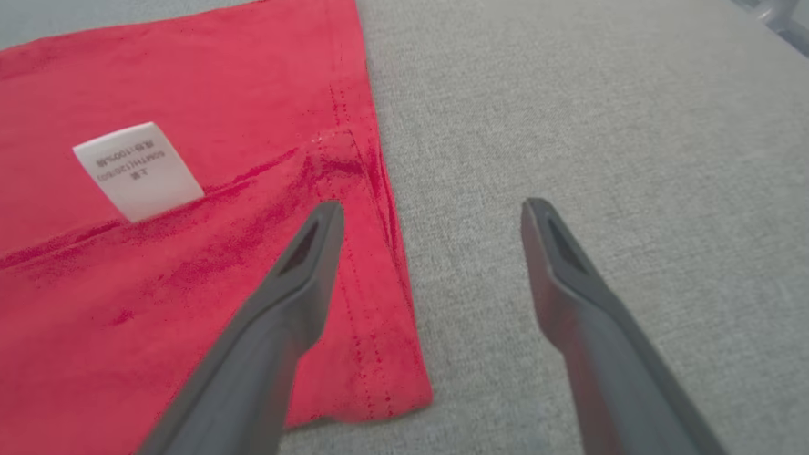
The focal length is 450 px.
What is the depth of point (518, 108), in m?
0.191
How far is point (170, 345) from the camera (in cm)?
13.2
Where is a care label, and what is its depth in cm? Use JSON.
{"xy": [137, 170], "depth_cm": 14.1}
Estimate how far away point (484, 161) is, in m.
0.173
